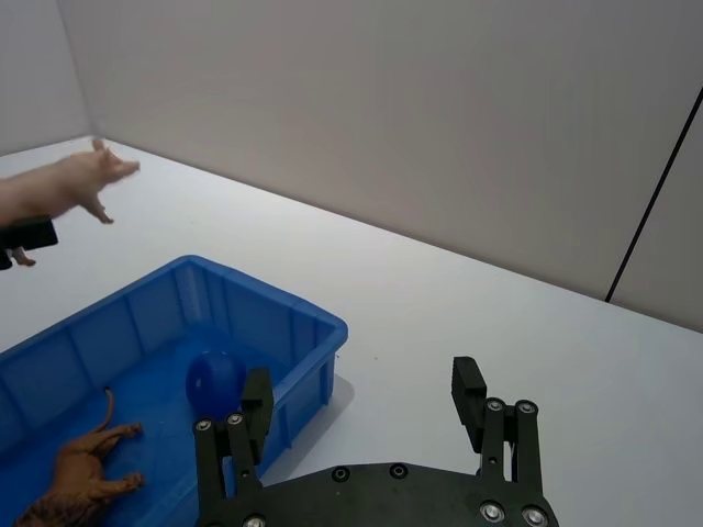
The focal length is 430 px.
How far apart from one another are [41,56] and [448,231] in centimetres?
77.9

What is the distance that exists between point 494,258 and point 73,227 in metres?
0.550

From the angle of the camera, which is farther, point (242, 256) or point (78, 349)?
point (242, 256)

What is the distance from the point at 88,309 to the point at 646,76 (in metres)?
0.499

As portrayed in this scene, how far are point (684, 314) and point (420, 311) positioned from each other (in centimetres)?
27.4

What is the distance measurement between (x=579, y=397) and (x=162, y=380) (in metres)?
0.349

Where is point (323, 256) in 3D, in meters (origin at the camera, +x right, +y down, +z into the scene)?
(-0.032, -0.009, 0.533)

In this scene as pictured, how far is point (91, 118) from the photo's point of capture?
875mm

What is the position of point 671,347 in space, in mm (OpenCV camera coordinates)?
(312, 81, 415)

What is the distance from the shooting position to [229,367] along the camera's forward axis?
1.035 ft

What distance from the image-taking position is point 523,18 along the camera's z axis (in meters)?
0.403

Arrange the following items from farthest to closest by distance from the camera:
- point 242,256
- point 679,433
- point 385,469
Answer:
point 242,256
point 679,433
point 385,469

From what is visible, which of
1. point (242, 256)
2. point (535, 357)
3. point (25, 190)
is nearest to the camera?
point (25, 190)

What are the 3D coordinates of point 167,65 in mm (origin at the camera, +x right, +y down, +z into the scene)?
(-291, -318, 685)

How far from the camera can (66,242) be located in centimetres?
54.3

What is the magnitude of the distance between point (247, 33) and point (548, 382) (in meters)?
0.556

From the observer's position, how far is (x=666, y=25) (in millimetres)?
353

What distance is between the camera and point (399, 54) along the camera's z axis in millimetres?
482

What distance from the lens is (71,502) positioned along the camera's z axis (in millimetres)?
240

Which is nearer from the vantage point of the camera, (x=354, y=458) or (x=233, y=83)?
(x=354, y=458)

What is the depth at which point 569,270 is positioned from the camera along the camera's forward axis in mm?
488

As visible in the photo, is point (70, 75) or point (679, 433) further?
point (70, 75)

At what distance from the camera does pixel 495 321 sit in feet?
1.455
